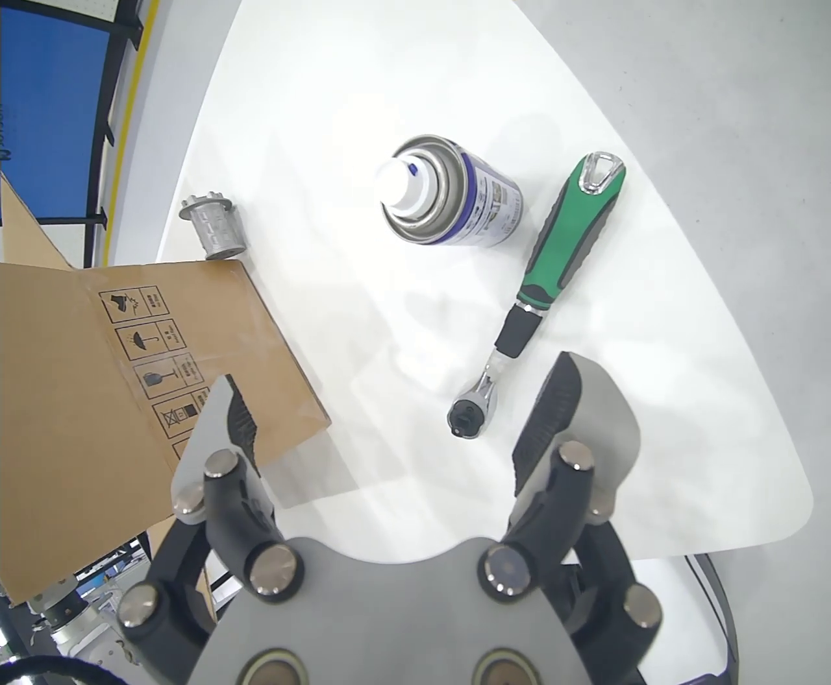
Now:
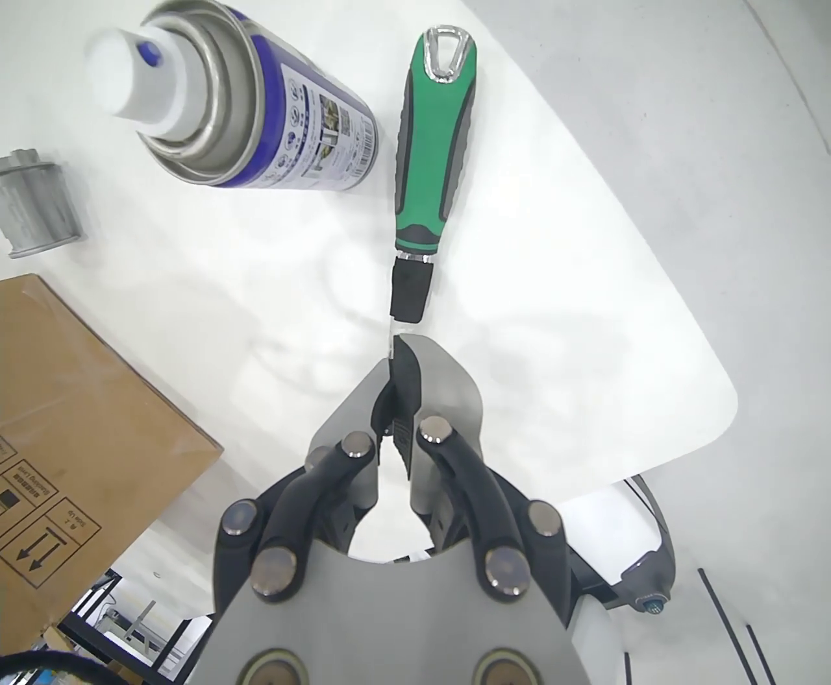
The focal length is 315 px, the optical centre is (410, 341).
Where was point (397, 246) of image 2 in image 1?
[518, 297]
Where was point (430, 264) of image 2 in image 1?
[539, 317]
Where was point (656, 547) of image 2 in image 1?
[717, 672]
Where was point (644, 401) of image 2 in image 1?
[725, 482]
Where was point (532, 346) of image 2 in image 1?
hidden
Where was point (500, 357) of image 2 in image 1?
hidden
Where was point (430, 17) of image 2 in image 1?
[581, 131]
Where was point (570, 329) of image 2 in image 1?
[662, 397]
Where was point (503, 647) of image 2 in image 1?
on the gripper
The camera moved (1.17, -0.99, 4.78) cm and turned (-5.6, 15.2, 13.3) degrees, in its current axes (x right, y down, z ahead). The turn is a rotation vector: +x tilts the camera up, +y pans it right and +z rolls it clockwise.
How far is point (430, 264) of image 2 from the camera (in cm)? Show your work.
Match in image 1: (539, 317)
Lens distortion: small
Without the rotation = (539, 317) rotated by (5.6, -15.2, -13.3) degrees = (439, 270)
Parallax in x = 439 - 430 = 9 px, too small to triangulate
Estimated depth ≈ 16.0 cm
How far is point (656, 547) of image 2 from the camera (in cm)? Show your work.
Match in image 1: (717, 672)
Lens distortion: too large to triangulate
Estimated depth ≈ 61.1 cm
